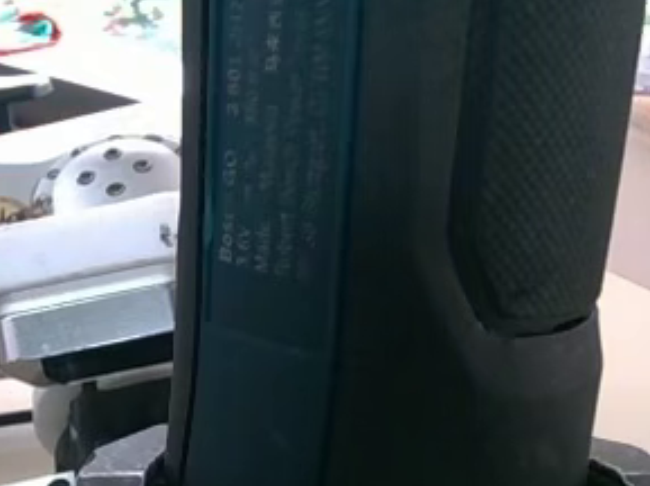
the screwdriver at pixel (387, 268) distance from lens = 6.3 cm
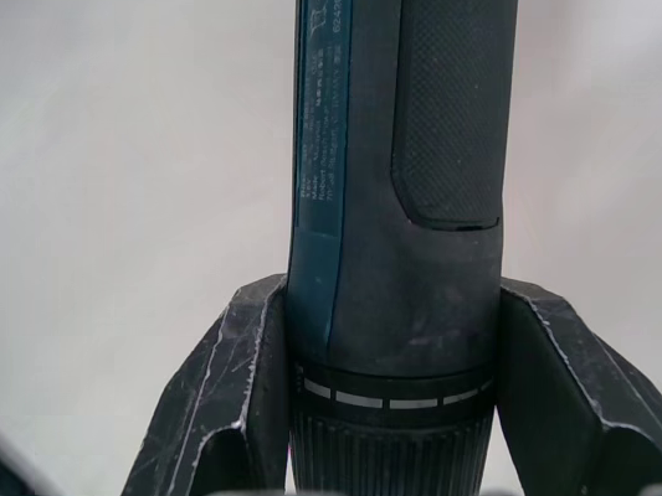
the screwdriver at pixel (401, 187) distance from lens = 6.9 cm
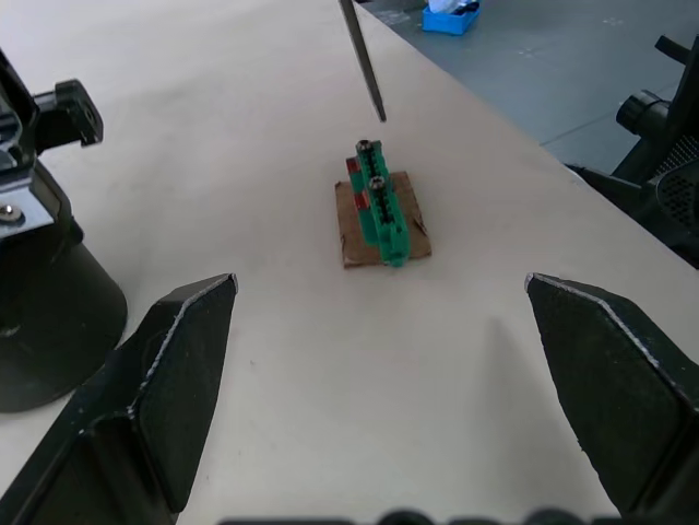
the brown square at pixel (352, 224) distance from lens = 14.4 cm
